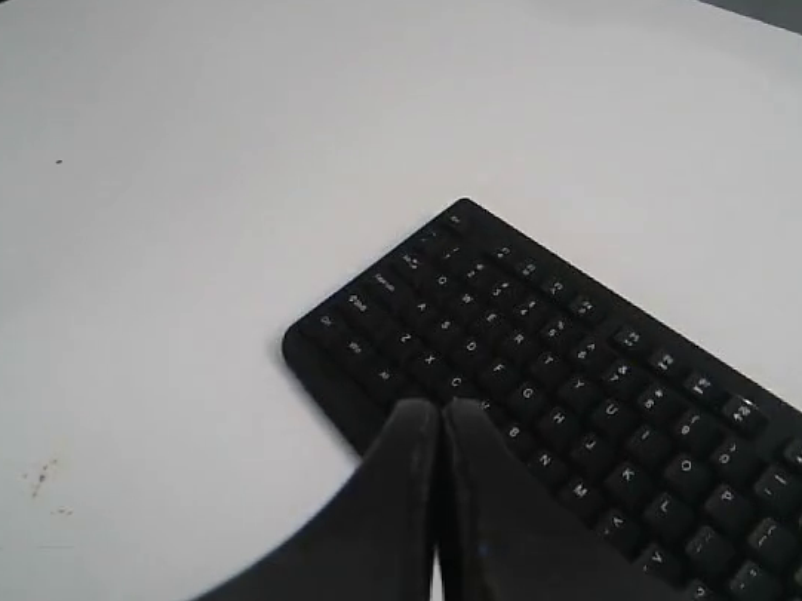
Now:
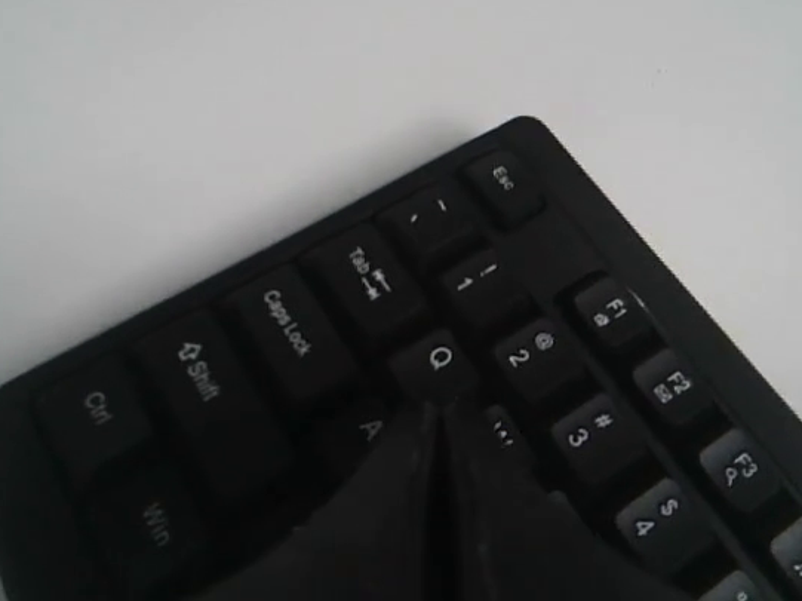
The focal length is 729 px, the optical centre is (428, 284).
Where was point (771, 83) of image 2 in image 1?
[578, 166]
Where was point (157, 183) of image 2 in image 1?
[324, 261]
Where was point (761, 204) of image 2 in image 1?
[578, 212]
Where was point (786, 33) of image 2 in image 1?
[583, 145]
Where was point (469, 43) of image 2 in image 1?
[439, 183]
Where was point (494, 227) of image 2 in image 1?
[456, 237]
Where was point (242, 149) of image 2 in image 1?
[354, 242]
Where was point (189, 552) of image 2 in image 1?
[367, 351]
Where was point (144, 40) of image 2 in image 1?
[306, 215]
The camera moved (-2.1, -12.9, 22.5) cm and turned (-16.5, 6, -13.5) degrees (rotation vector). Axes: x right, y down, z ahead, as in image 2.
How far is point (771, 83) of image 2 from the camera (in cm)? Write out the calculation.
In image 1: (578, 166)
Lens distortion: small
Without the rotation = (578, 166) rotated by (16.5, -6, 13.5) degrees = (560, -27)
Shift in x = 560 − 771 = -211 px
Pixels from centre = 560 − 428 = 132 px
Depth = (focal length × move right − pixels from centre × move ahead) ÷ shift = (729 × (-2.1) − 132 × 22.5) ÷ (-211) = (-1530.9 − 2970) ÷ (-211) = -4500.9 ÷ (-211) = 21.3 cm
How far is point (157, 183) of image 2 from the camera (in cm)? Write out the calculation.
In image 1: (324, 261)
Lens distortion: small
Without the rotation = (324, 261) rotated by (16.5, -6, 13.5) degrees = (271, 6)
Shift in y = 6 − 183 = -177 px
Pixels from centre = 6 − 284 = -278 px
Depth = (focal length × move down − pixels from centre × move ahead) ÷ shift = (729 × (-12.9) − (-278) × 22.5) ÷ (-177) = (-9404.1 − (-6255)) ÷ (-177) = -3149.1 ÷ (-177) = 17.8 cm
